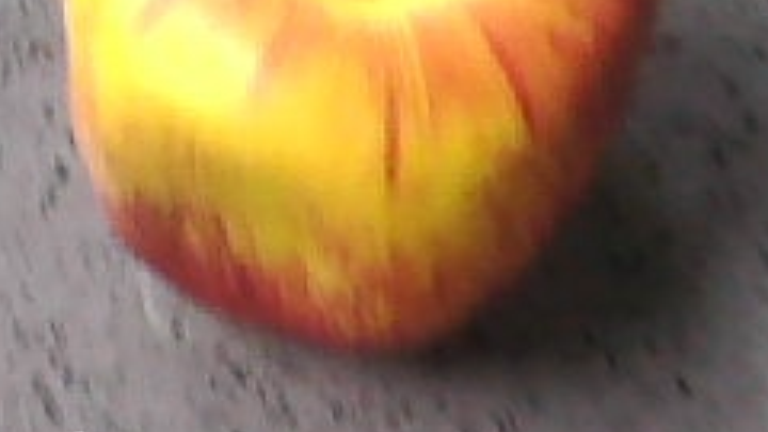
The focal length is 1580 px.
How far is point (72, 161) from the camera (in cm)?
23.1
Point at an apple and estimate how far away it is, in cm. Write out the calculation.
Position in the image: (372, 14)
Edges: (65, 30), (648, 30)
Size in pixels = 648 - 65 = 583 px
True size ≈ 6.0 cm
Depth = focal length * true size / size in pixels = 1580 * 6.0 / 583 = 16.3 cm
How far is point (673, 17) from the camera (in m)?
0.23
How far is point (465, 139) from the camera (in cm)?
15.6
